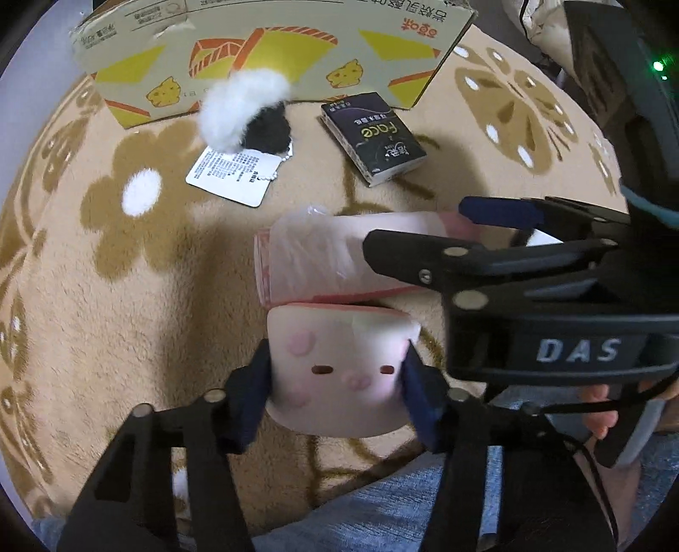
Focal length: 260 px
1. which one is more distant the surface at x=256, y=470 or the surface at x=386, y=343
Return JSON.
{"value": "surface at x=256, y=470"}
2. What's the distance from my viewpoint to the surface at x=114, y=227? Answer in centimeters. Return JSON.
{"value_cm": 12.3}
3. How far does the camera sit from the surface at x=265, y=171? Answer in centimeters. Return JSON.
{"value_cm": 14.9}
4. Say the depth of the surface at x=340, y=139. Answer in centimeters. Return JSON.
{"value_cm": 15.3}
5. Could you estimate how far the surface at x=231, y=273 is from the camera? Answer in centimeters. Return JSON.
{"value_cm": 13.6}
